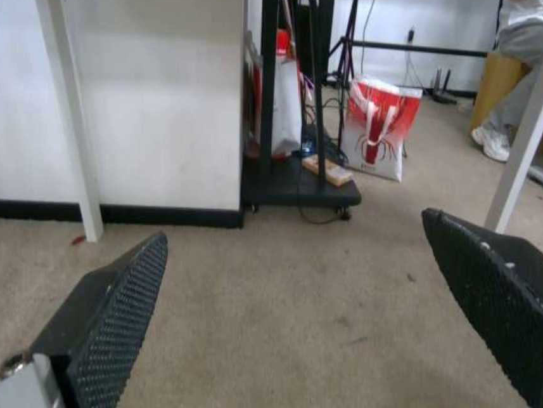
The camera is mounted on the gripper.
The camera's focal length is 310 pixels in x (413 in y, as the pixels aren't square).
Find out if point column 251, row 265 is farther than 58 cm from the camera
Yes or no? Yes.
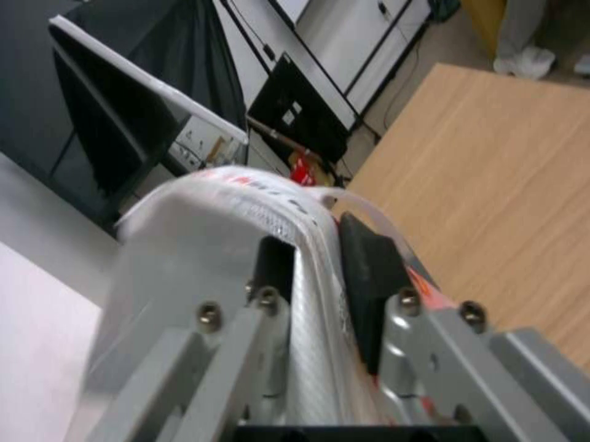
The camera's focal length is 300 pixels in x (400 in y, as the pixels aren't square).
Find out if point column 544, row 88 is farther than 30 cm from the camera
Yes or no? Yes.
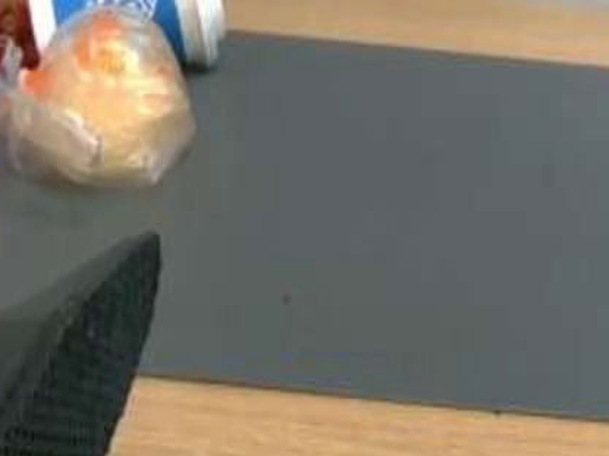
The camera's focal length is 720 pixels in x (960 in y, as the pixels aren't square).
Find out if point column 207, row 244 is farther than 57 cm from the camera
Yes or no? No.
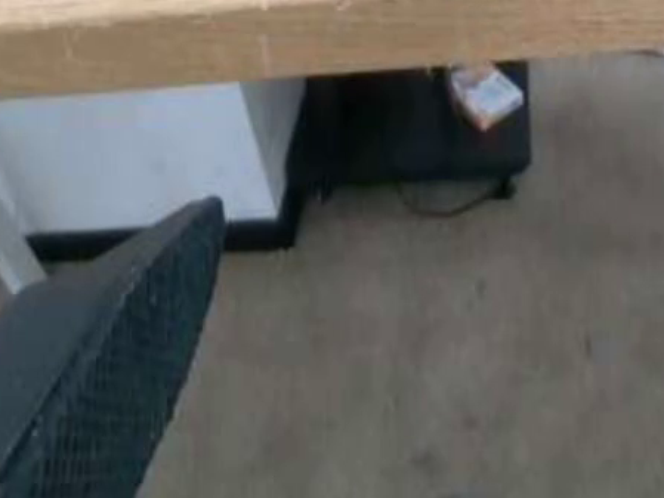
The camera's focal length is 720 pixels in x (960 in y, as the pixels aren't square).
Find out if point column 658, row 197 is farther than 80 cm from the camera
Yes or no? Yes.
